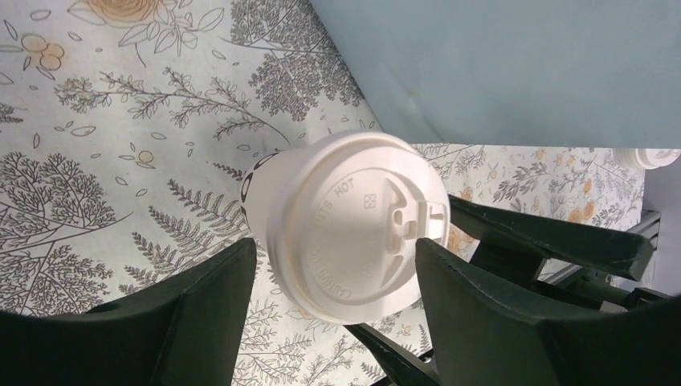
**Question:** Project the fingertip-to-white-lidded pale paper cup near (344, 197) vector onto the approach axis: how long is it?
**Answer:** 8 mm

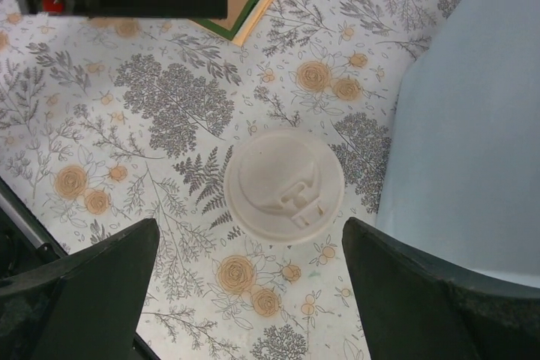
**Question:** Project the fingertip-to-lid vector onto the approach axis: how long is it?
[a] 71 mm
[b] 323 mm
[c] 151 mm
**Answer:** [a]

